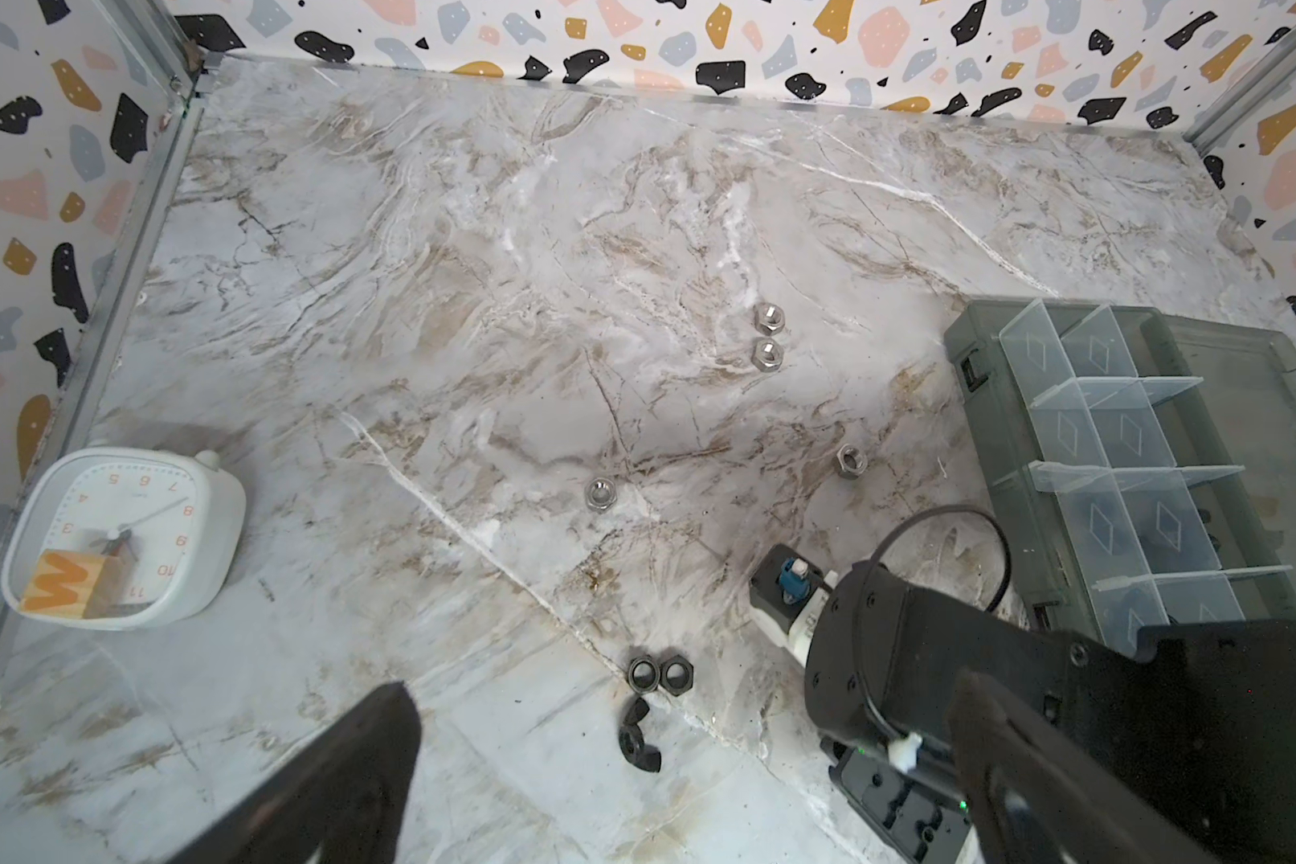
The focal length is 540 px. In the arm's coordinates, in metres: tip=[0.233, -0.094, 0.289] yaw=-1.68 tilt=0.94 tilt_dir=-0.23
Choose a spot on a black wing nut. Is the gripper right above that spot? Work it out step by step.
Black wing nut: pixel (635, 742)
Where the gripper would land: (609, 705)
Gap right in the image: about 0.016 m
Gap up in the image: about -0.018 m
Image right, in the arm's axes = (cos(yaw), sin(yaw)) = (cos(-1.68), sin(-1.68)) = (-0.109, -0.994)
Image up, in the arm's axes = (-sin(yaw), cos(yaw)) = (0.994, -0.109)
Move = gap right * image right + gap up * image up = 0.016 * (-0.109, -0.994) + (-0.018) * (0.994, -0.109) = (-0.020, -0.014) m
Target = tip + move = (0.233, -0.094) + (-0.020, -0.014) = (0.213, -0.108) m
Length of the move = sqrt((-0.020)^2 + (-0.014)^2) = 0.024 m
Lined up (within 0.02 m)? 0.024 >= 0.02, so no
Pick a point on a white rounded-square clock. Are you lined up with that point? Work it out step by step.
White rounded-square clock: pixel (122, 535)
Where the gripper would land: (609, 705)
Gap right in the image: about -0.281 m
Gap up in the image: about 0.083 m
Image right, in the arm's axes = (cos(yaw), sin(yaw)) = (cos(-1.68), sin(-1.68)) = (-0.109, -0.994)
Image up, in the arm's axes = (-sin(yaw), cos(yaw)) = (0.994, -0.109)
Move = gap right * image right + gap up * image up = -0.281 * (-0.109, -0.994) + 0.083 * (0.994, -0.109) = (0.113, 0.270) m
Target = tip + move = (0.233, -0.094) + (0.113, 0.270) = (0.346, 0.176) m
Length of the move = sqrt(0.113^2 + 0.270^2) = 0.293 m
Lined up (within 0.02 m)? 0.293 >= 0.02, so no
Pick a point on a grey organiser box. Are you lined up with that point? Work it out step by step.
Grey organiser box: pixel (1093, 432)
Where the gripper would land: (609, 705)
Gap right in the image: about 0.357 m
Gap up in the image: about 0.171 m
Image right, in the arm's axes = (cos(yaw), sin(yaw)) = (cos(-1.68), sin(-1.68)) = (-0.109, -0.994)
Image up, in the arm's axes = (-sin(yaw), cos(yaw)) = (0.994, -0.109)
Move = gap right * image right + gap up * image up = 0.357 * (-0.109, -0.994) + 0.171 * (0.994, -0.109) = (0.131, -0.373) m
Target = tip + move = (0.233, -0.094) + (0.131, -0.373) = (0.364, -0.467) m
Length of the move = sqrt(0.131^2 + (-0.373)^2) = 0.395 m
Lined up (within 0.02 m)? 0.395 >= 0.02, so no
